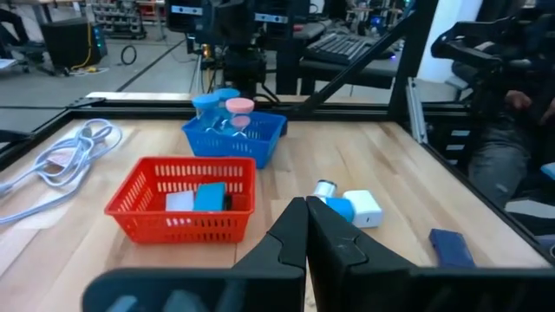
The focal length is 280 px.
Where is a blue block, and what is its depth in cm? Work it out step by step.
Position in the image: (211, 193)
Endpoints: (196, 196), (224, 196)
Apparent size = 224 − 196 = 28 px
Actual size ≈ 3.4 cm
Distance from the camera = focal length × actual size ÷ apparent size = 280 × 3.4 ÷ 28 = 34.0 cm
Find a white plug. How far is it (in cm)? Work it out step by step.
Position in the image: (368, 213)
Endpoints: (357, 190), (370, 226)
Apparent size = √((370 − 357)² + (226 − 190)²) = 38 px
Actual size ≈ 4.9 cm
Distance from the camera = focal length × actual size ÷ apparent size = 280 × 4.9 ÷ 38 = 36.1 cm
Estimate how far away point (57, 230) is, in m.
0.326
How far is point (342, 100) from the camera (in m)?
0.731
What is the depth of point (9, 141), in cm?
45.2
